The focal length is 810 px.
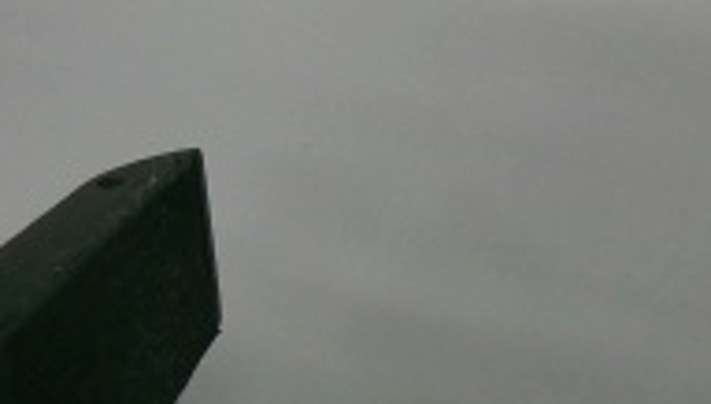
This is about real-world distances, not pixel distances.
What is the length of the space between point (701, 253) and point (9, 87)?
0.410 ft

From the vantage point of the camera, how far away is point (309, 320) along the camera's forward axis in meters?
0.12

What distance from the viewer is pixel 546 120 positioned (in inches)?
5.25

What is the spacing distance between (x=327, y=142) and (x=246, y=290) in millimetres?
29

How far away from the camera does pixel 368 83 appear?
145 mm

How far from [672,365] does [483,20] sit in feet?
0.24

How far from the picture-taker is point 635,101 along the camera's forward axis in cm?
13.2

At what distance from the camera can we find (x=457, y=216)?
0.13 metres

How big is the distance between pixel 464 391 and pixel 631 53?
68 mm

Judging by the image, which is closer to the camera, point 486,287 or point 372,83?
point 486,287

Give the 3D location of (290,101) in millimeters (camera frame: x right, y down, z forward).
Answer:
(-11, -18, 145)

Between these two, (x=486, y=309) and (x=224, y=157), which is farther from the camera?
(x=224, y=157)

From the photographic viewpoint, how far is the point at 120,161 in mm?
144

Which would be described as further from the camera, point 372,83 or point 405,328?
point 372,83

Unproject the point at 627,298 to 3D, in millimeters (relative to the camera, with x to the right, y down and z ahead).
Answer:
(40, 14, 114)

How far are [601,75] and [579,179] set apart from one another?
0.02 meters

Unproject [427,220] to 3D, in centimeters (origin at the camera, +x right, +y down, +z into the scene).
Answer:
(1.2, 0.3, 12.7)

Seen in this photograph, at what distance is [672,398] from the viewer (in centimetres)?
10.5

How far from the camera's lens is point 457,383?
0.369ft

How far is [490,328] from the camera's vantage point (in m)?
0.12
